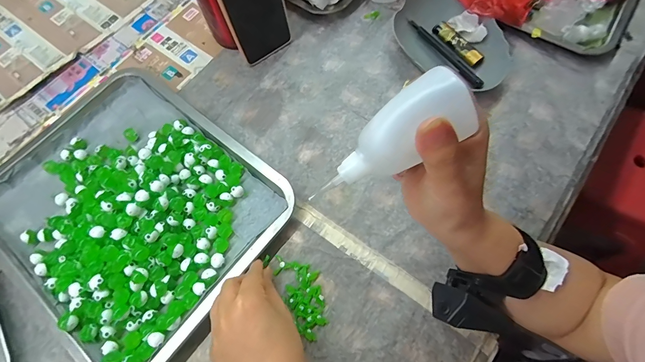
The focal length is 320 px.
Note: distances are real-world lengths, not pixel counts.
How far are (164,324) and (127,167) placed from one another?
0.605ft

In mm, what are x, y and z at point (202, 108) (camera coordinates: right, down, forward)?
(-157, -95, 418)

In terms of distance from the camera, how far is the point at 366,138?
0.581ft

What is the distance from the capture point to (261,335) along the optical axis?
0.248 metres

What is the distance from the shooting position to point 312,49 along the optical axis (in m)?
0.448

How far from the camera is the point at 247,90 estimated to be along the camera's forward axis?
1.400ft

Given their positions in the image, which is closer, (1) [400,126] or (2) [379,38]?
(1) [400,126]

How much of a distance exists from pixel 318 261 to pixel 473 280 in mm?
152

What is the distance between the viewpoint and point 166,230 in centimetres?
34.4

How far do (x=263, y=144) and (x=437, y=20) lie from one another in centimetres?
29.8

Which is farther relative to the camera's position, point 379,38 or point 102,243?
point 379,38

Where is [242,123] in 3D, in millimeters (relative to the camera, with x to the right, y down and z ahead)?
(-102, -73, 408)

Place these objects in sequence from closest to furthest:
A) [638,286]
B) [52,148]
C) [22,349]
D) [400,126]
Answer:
[400,126]
[638,286]
[22,349]
[52,148]

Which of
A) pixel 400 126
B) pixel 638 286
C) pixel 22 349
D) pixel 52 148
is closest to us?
pixel 400 126

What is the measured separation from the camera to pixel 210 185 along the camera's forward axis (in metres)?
0.368

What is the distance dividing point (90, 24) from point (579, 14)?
2.223ft

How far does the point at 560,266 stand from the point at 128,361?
1.260ft

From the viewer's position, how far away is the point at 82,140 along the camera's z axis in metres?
0.398

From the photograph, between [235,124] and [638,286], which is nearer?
[638,286]

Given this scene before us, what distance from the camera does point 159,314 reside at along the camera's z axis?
32.2 centimetres

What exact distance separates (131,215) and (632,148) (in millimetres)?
919

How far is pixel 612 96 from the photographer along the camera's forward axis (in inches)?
15.52

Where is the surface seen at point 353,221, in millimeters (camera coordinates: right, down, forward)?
(35, 46, 359)
